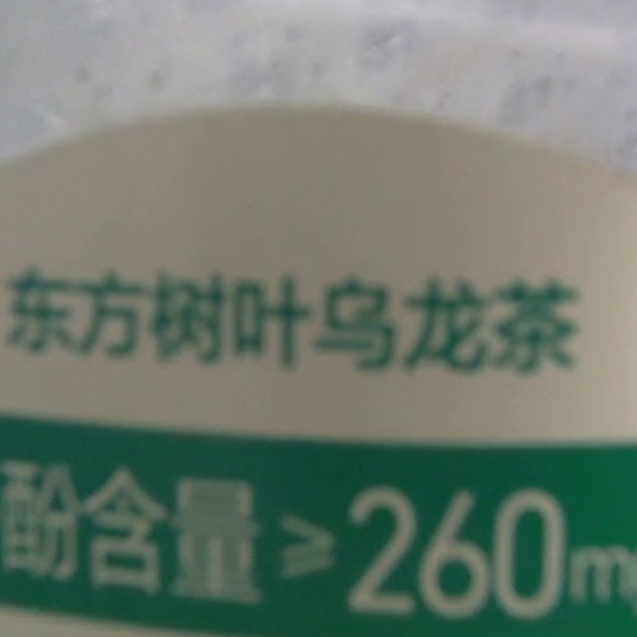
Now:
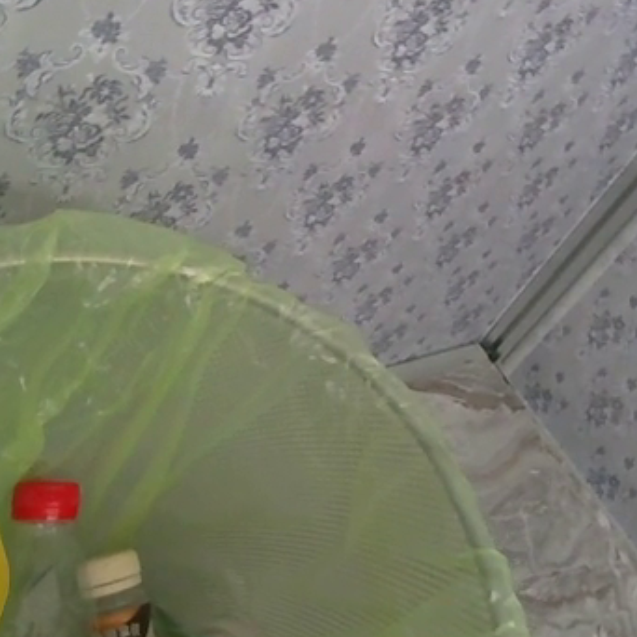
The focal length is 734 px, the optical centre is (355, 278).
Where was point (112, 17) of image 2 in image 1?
[451, 90]
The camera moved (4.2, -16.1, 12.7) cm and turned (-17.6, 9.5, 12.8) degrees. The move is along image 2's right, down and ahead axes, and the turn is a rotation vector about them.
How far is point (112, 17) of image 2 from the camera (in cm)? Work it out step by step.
In image 1: (451, 90)
Lens distortion: small
Corrected for the turn = (451, 90) rotated by (17.6, -9.5, -12.8) degrees = (256, -183)
Disparity in y = -183 − 17 = -200 px
Pixels from centre = -183 − 278 = -461 px
Depth = (focal length × move down − pixels from centre × move ahead) / disparity = (734 × (-16.1) − (-461) × 12.7) / (-200) = (-11817.4 − (-5854.7)) / (-200) = -5962.7 / (-200) = 29.8 cm
